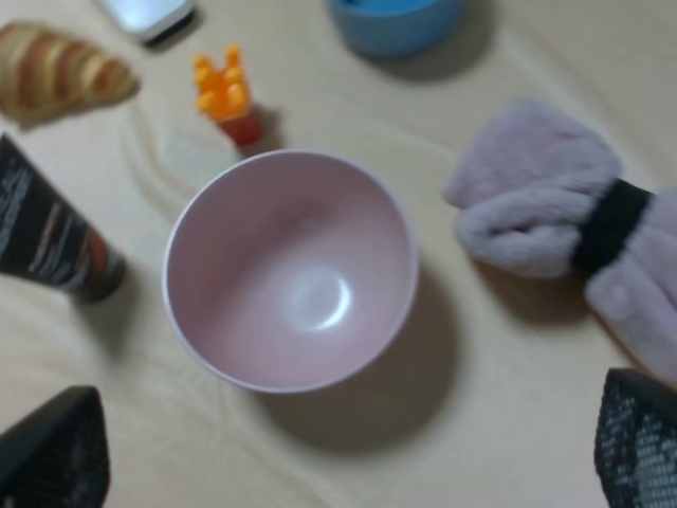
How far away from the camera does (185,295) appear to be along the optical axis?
0.392m

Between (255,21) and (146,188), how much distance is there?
16.2cm

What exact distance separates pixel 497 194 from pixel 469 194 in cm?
2.0

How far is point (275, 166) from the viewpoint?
1.348ft

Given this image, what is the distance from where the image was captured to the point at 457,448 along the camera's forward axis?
388 millimetres

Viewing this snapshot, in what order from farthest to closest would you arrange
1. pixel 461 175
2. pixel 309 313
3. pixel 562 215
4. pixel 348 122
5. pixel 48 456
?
1. pixel 348 122
2. pixel 309 313
3. pixel 461 175
4. pixel 562 215
5. pixel 48 456

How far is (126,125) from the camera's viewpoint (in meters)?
0.501

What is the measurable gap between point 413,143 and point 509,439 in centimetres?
21.1

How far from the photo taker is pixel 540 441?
384mm

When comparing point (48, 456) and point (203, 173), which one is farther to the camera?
point (203, 173)

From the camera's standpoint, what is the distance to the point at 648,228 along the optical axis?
0.342 metres

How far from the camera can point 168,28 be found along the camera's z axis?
52.9 cm

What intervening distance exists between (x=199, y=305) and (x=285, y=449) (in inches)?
4.08

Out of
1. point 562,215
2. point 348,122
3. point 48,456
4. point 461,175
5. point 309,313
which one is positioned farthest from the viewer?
point 348,122

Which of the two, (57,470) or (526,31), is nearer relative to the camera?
(57,470)

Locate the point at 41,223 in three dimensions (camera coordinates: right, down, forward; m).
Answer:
(-0.177, -0.018, 0.385)

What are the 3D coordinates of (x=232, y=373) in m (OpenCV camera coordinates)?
(-0.061, 0.067, 0.363)

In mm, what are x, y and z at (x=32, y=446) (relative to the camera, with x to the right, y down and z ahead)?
(-41, 25, 86)

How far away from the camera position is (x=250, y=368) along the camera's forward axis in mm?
394

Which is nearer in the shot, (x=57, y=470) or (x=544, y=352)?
(x=57, y=470)

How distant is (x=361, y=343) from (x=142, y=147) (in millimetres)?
233

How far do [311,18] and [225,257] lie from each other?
0.215 m

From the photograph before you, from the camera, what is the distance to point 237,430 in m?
0.409
